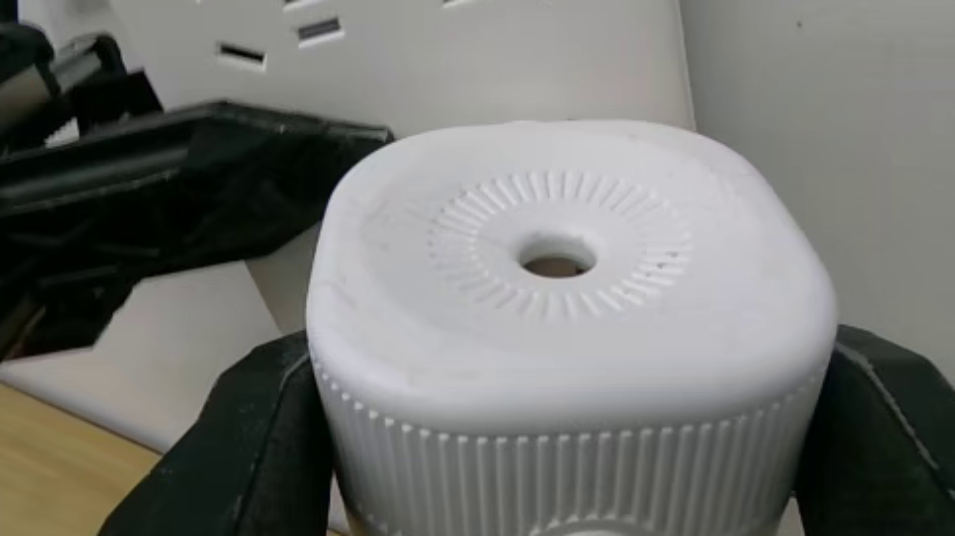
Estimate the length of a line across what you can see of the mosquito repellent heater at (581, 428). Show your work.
Actual size ≈ 5.0 cm
Edges: (329, 428), (807, 428)
Apparent size = 807 - 329 = 478 px
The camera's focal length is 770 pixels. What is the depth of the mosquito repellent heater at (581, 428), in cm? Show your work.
Distance from the camera = focal length * actual size / apparent size = 770 * 5.0 / 478 = 8.1 cm
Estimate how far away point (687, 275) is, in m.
0.084
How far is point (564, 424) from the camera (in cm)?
7.0
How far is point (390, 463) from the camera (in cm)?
7.6
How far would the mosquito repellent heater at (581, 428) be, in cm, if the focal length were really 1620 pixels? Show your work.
Distance from the camera = focal length * actual size / apparent size = 1620 * 5.0 / 478 = 16.9 cm
